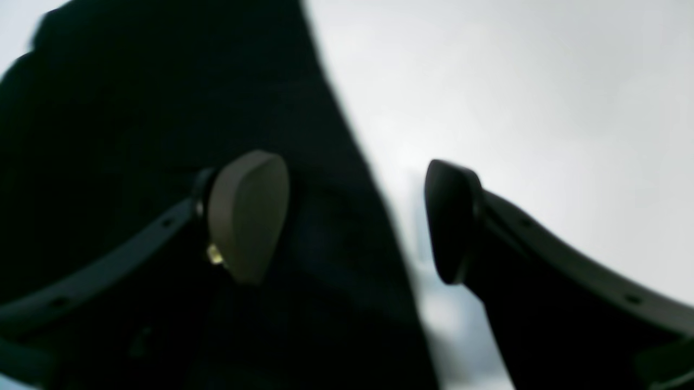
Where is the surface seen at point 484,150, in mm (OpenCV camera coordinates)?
(81, -27, 174)

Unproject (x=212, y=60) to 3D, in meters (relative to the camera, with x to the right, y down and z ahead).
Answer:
(-0.078, -0.078, 0.171)

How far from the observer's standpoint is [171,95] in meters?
0.169

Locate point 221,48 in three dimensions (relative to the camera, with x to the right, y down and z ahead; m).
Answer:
(-0.073, -0.085, 0.172)

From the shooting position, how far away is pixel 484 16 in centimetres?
18.5

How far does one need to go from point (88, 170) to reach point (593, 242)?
27.8 cm

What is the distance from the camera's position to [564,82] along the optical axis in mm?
175

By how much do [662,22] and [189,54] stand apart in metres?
0.273

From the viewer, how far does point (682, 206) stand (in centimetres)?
15.6

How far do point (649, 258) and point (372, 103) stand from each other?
0.561 ft

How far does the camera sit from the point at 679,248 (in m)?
0.152

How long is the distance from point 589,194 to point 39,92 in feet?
1.056

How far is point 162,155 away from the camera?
0.161 meters

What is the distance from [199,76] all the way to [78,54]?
0.079 metres

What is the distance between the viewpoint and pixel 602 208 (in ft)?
0.524

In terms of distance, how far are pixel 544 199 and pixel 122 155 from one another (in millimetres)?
235

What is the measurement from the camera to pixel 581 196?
163mm

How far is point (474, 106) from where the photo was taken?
0.180 m
